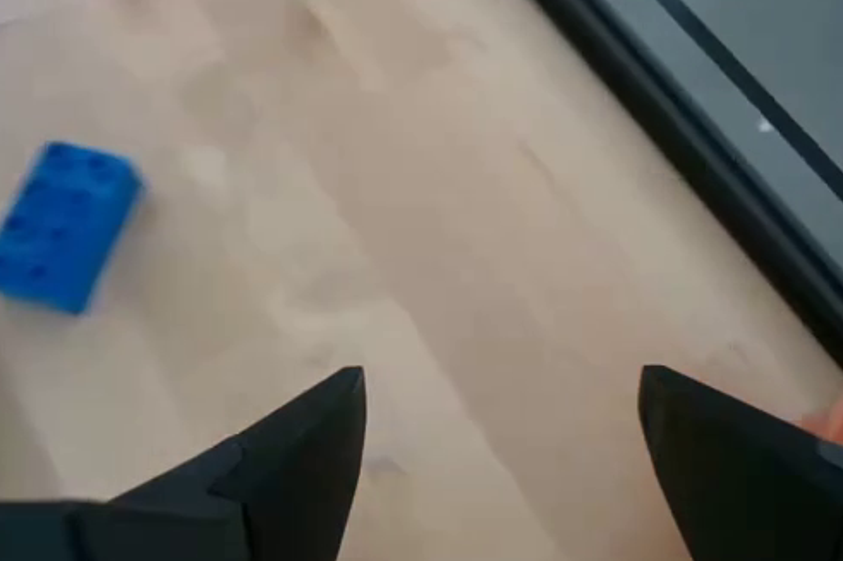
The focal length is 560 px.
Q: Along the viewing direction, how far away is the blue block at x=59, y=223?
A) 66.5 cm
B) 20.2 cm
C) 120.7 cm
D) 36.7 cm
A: B
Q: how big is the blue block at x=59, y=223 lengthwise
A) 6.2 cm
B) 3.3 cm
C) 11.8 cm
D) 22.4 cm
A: A
